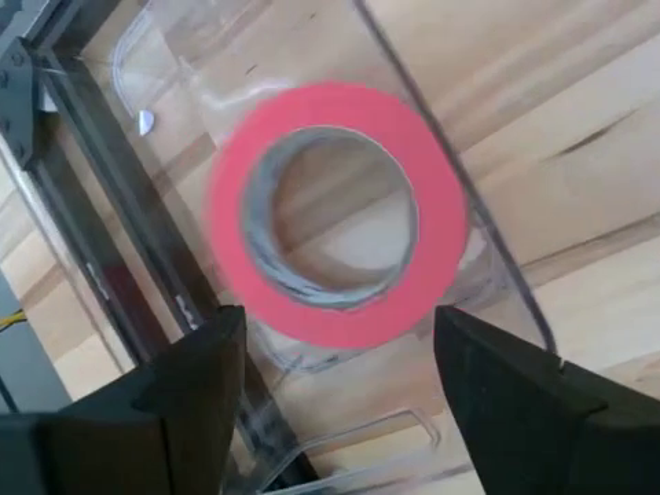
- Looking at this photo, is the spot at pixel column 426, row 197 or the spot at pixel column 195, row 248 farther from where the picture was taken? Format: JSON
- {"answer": "spot at pixel column 195, row 248"}
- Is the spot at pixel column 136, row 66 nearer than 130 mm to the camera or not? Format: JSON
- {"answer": false}
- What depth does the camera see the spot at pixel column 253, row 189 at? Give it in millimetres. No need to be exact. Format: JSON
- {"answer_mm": 222}
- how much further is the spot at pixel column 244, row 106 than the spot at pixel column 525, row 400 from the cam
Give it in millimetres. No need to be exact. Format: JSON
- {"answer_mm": 167}
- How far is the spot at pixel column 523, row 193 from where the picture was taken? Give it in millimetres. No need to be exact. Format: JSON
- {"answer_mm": 199}
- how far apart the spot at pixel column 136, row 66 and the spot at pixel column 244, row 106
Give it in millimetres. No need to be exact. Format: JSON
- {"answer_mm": 79}
